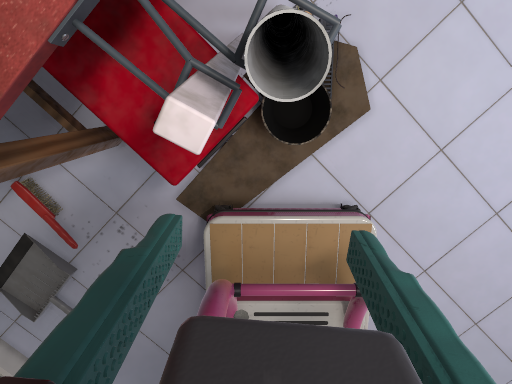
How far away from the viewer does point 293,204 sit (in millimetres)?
1150

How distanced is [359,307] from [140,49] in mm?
791

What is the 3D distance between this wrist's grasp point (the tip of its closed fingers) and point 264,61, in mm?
256

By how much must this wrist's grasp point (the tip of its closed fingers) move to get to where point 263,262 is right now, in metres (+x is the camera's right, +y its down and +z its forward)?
(0.017, 0.182, 0.827)

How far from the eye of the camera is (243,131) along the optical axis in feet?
3.54

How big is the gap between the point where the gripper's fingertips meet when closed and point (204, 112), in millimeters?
128

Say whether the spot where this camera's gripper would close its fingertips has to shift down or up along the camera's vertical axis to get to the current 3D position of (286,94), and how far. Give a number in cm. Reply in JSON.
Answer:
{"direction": "up", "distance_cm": 10.0}

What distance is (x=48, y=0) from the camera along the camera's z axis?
0.32 meters

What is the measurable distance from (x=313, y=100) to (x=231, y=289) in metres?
0.62

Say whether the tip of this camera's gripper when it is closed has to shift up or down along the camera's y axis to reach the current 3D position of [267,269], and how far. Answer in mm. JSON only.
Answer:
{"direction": "down", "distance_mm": 204}

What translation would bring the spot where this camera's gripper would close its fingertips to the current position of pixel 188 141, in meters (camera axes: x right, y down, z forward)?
(-0.056, -0.061, 0.093)

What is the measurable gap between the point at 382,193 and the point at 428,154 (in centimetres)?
18.8

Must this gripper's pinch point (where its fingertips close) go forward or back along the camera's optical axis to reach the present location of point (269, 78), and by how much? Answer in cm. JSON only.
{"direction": "forward", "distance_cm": 14.3}

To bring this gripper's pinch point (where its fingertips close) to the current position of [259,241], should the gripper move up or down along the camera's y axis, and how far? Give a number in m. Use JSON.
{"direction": "down", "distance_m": 0.119}

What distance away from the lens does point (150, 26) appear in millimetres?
737

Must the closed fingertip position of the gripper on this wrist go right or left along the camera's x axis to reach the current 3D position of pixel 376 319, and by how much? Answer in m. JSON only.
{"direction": "right", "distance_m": 0.039}

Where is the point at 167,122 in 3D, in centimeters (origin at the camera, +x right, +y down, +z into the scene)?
(-6.6, -5.1, 25.3)

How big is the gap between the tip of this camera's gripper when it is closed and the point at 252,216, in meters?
0.80

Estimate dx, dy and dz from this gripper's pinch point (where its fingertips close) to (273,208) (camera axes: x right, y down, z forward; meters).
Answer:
(0.051, 0.030, 0.915)

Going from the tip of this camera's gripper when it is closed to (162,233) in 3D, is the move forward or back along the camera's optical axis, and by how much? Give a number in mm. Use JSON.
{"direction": "back", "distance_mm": 24}
